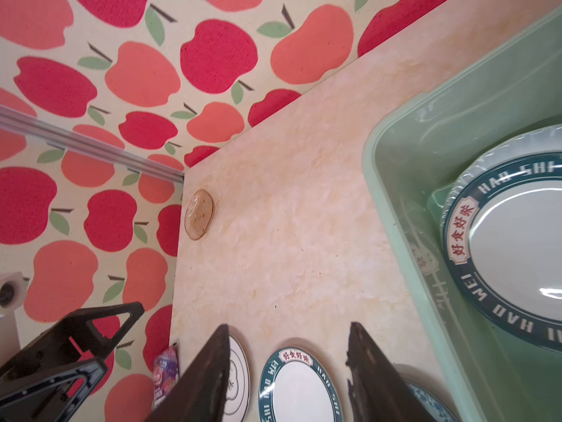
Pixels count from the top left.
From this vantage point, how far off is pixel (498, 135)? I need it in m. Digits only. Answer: 0.27
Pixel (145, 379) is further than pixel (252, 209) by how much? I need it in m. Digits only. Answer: 0.12
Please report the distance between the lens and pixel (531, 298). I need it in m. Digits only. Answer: 0.26
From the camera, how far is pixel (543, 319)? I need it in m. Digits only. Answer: 0.23
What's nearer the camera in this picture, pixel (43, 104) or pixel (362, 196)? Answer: pixel (362, 196)
